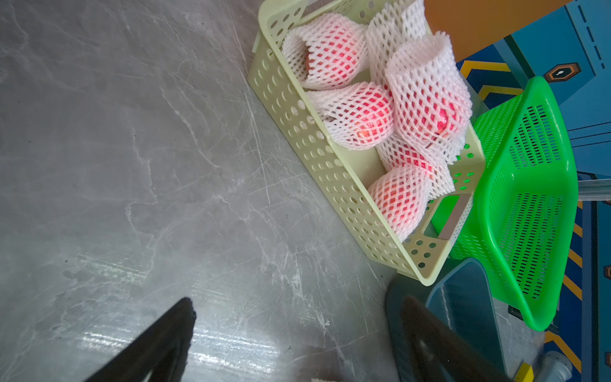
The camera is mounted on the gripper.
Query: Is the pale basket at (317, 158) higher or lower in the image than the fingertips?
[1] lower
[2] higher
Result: 2
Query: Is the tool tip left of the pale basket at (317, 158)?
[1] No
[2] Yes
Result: 2
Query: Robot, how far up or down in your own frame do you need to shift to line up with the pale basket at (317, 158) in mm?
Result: up 13 mm
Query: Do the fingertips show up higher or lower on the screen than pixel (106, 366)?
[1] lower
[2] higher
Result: 2
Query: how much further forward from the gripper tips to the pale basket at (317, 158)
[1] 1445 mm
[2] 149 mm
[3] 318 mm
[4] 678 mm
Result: 2
